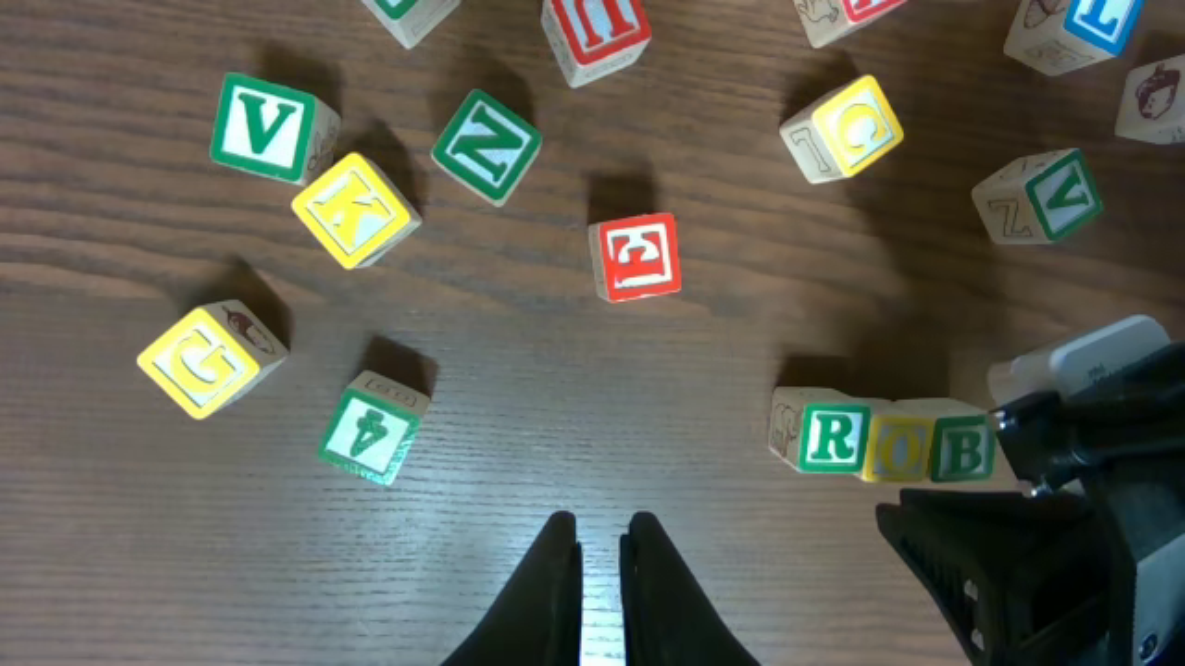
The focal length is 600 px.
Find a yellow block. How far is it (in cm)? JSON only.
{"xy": [200, 357], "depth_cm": 20.9}
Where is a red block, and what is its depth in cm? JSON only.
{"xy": [636, 258], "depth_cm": 22.7}
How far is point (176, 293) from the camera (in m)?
0.233
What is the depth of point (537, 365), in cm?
25.8
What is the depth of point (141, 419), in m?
0.238
